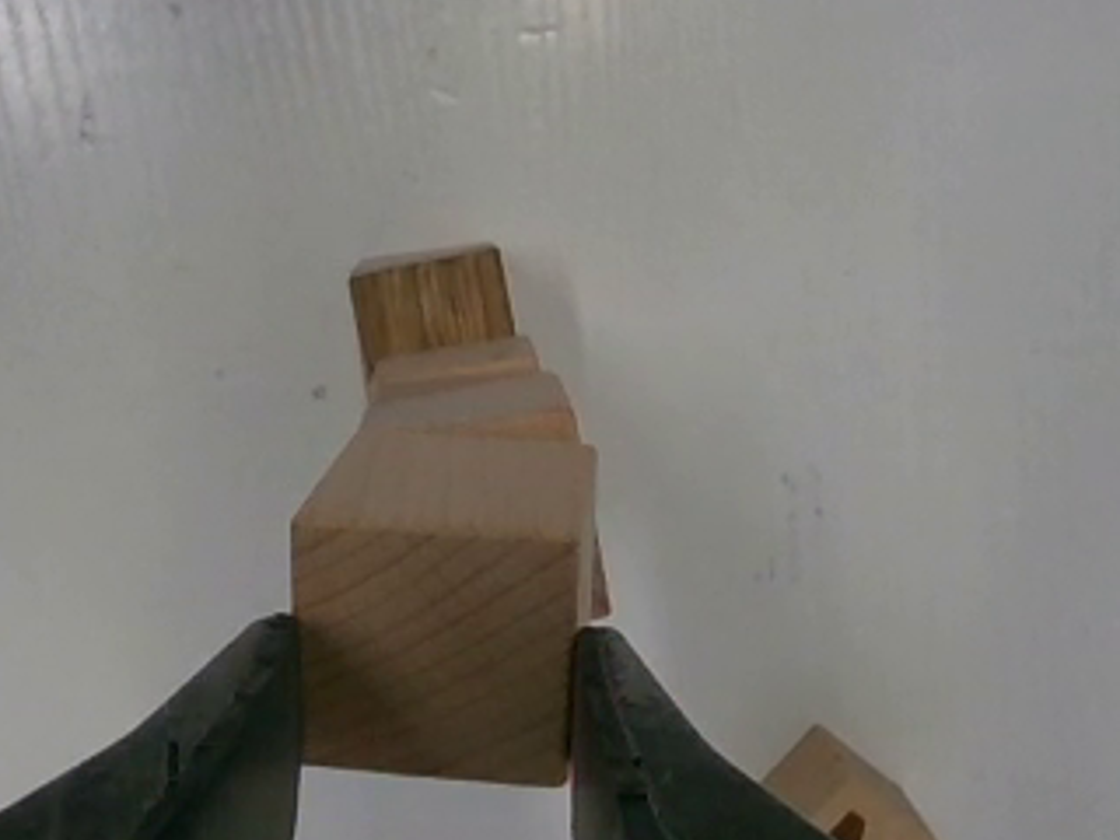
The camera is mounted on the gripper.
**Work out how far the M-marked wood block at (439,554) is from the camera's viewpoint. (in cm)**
14.0cm

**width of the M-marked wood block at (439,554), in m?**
0.030m

